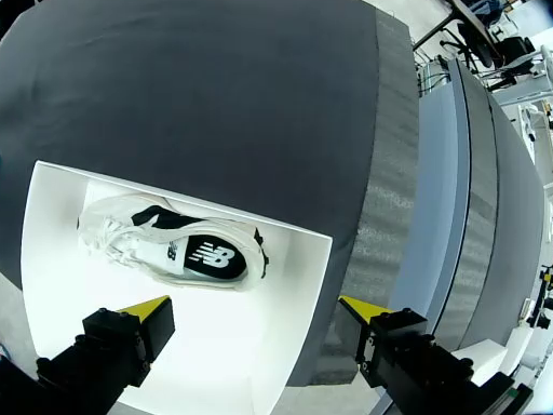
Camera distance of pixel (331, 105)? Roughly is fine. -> ~0.38m
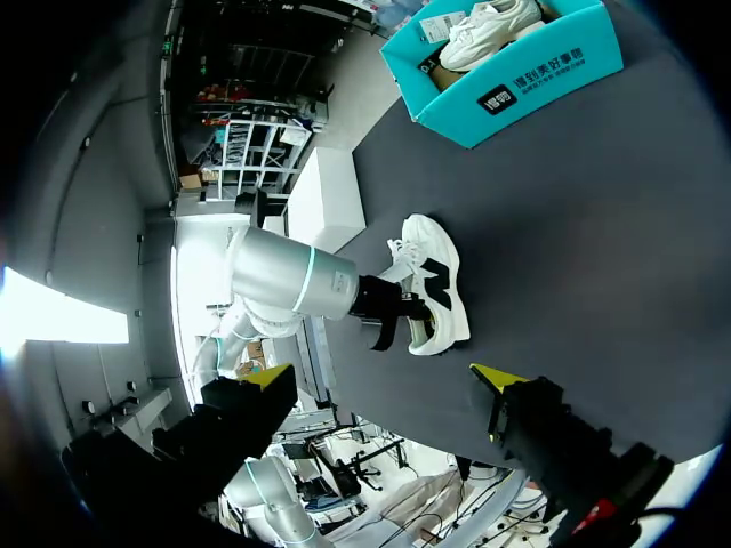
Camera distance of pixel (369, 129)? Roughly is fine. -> ~1.99m
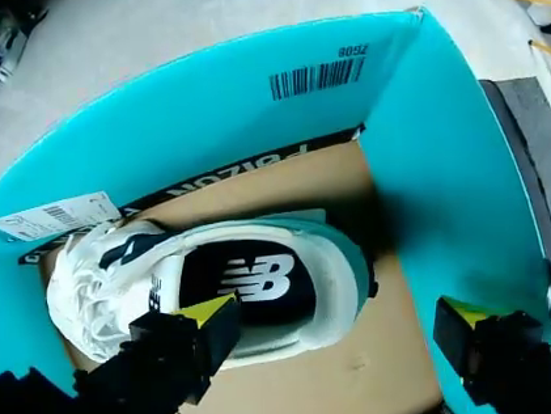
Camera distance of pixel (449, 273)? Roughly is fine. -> ~0.12m
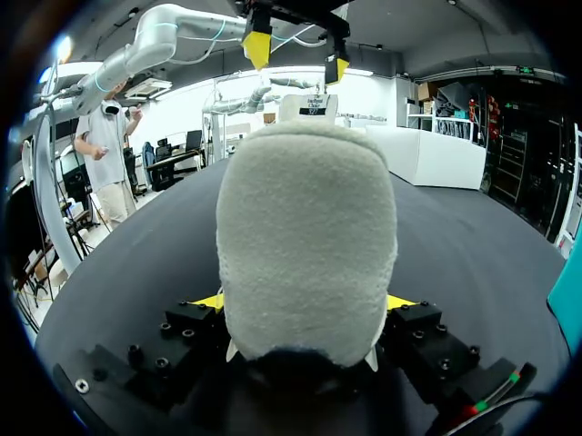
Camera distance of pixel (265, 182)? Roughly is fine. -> ~0.06m
